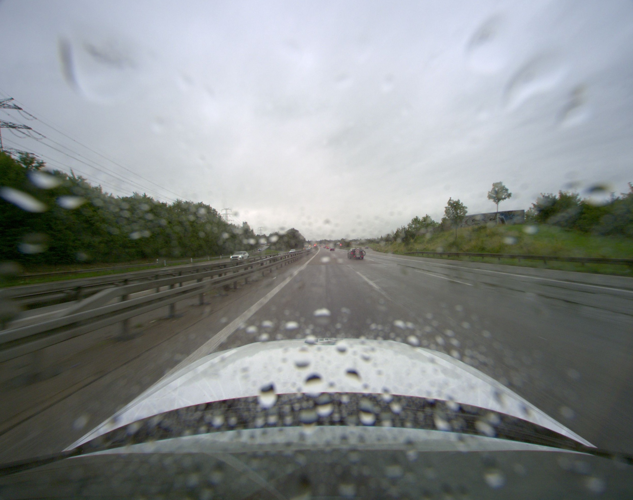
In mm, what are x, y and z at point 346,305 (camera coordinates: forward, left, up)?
(5923, -635, -1406)

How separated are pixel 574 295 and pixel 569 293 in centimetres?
27

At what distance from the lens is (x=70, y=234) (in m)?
25.9

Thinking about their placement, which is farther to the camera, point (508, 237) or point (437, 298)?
point (508, 237)

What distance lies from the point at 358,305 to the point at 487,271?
1075cm

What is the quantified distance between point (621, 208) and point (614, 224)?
159 centimetres

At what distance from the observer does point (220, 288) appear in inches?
328

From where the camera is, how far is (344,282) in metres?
9.95

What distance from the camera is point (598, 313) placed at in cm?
496

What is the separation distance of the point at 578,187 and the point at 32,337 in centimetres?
4279

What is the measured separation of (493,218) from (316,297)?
137 feet

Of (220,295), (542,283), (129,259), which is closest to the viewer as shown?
(220,295)

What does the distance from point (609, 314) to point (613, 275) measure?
8547mm

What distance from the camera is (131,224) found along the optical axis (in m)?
36.0

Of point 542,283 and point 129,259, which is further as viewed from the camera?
point 129,259

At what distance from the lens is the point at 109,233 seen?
32.4m

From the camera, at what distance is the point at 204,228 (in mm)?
72136

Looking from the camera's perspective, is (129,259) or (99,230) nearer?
(99,230)

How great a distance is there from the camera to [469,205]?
30.3 metres

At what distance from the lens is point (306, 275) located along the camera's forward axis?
41.8ft

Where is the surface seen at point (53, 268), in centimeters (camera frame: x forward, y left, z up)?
(2452, 2768, -208)

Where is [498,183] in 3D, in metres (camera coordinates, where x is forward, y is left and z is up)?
(33.16, -24.89, 8.94)

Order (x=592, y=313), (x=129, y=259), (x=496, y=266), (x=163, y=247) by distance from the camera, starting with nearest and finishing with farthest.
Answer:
(x=592, y=313) < (x=496, y=266) < (x=129, y=259) < (x=163, y=247)
